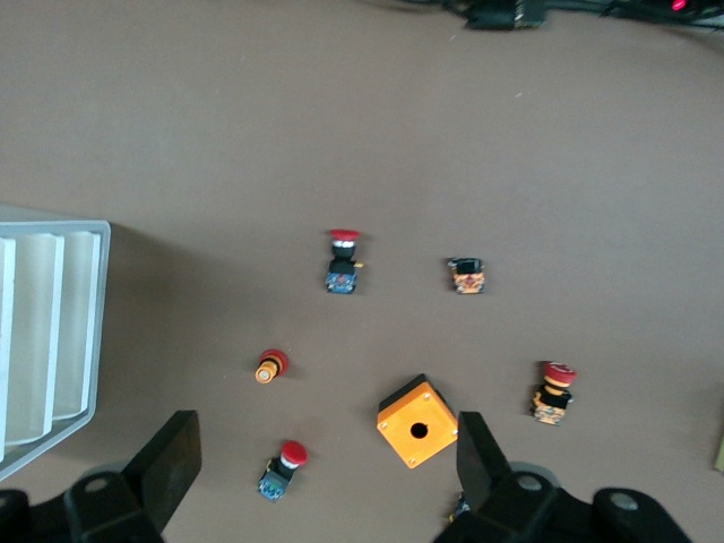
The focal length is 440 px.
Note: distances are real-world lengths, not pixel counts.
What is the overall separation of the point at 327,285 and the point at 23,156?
17.38 inches

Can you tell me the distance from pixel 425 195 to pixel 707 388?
17.58 inches

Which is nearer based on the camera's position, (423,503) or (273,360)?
(273,360)

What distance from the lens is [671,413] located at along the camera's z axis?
0.574m

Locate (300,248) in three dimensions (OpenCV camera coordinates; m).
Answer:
(-0.085, -0.037, 0.572)

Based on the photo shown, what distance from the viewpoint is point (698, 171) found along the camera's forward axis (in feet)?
1.740

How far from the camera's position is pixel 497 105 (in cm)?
53.3

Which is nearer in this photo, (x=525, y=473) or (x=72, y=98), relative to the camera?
(x=525, y=473)

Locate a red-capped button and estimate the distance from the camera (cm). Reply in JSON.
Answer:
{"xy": [283, 468], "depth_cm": 59.0}

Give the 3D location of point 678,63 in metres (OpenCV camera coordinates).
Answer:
(0.370, -0.252, 0.515)

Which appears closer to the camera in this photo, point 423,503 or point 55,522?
point 55,522

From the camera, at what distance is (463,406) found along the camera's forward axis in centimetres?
58.9

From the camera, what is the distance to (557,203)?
0.545 metres

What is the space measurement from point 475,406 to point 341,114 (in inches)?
16.50

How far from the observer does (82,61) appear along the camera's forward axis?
555mm

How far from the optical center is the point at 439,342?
57.9 cm

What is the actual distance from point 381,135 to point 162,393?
1.516 feet

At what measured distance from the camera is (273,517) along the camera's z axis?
0.629m
